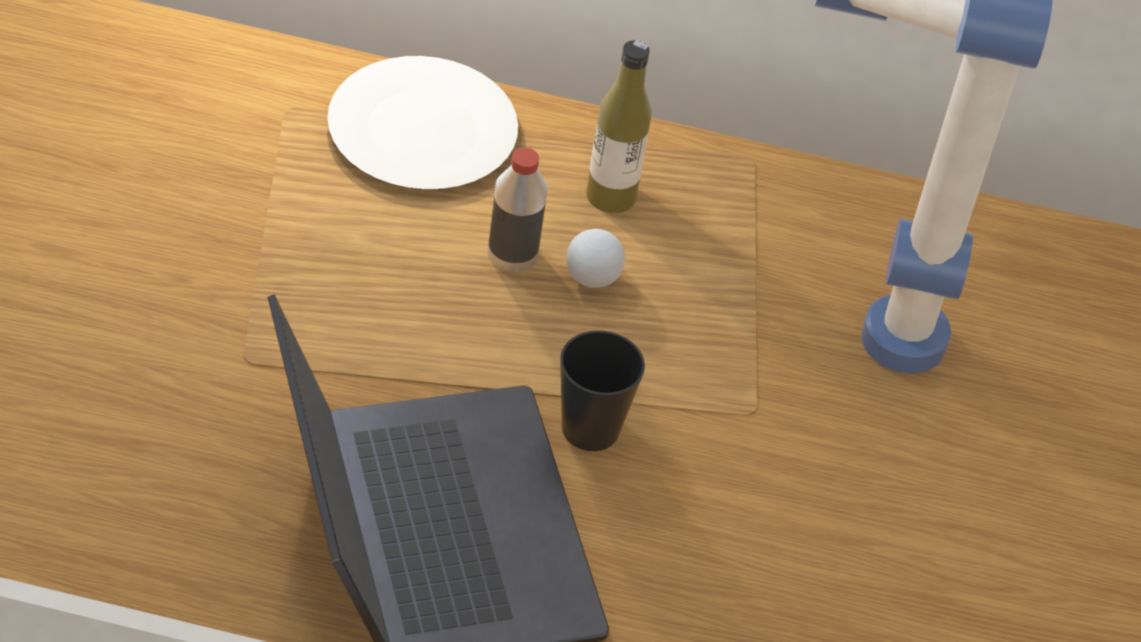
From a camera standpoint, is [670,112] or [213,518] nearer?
[213,518]

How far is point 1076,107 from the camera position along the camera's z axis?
10.789ft

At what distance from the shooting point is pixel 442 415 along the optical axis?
277.9cm

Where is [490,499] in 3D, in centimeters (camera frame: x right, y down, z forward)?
(-8.4, 18.7, 271.0)

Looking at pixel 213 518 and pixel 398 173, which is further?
pixel 398 173

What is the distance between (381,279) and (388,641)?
0.510 m

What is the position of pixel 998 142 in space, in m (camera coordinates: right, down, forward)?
(0.555, -0.231, 3.359)

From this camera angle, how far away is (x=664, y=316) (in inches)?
115.22

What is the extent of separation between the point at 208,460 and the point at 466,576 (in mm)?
308

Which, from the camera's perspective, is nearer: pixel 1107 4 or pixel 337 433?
pixel 337 433

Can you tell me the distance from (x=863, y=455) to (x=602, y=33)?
80.1 centimetres

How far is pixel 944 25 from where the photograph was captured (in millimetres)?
2629

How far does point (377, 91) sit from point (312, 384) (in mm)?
555

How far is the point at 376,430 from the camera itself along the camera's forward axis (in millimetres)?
2754

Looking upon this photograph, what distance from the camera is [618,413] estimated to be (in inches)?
107.74

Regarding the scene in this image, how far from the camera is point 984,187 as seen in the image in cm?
342.0

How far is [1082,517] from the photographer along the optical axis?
9.186 feet

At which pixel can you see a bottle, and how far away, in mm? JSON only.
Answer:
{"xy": [517, 213], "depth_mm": 2876}
